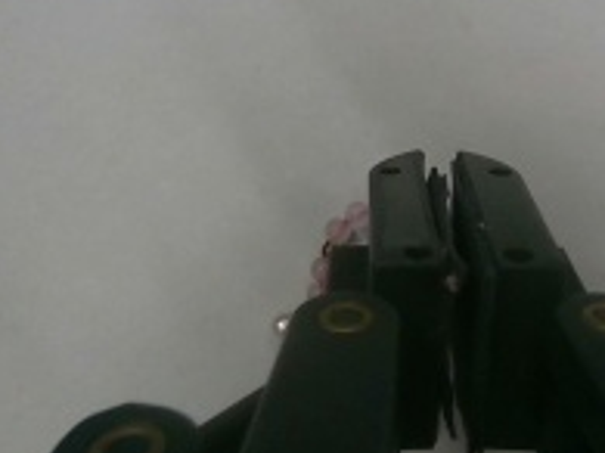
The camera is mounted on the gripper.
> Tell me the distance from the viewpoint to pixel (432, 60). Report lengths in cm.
13.6 centimetres
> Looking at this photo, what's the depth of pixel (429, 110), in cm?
13.1 centimetres
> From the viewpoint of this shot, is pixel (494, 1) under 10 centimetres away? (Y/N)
N
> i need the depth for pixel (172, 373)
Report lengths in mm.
117 millimetres
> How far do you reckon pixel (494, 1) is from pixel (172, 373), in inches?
3.9 inches
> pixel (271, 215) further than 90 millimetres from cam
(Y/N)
Y
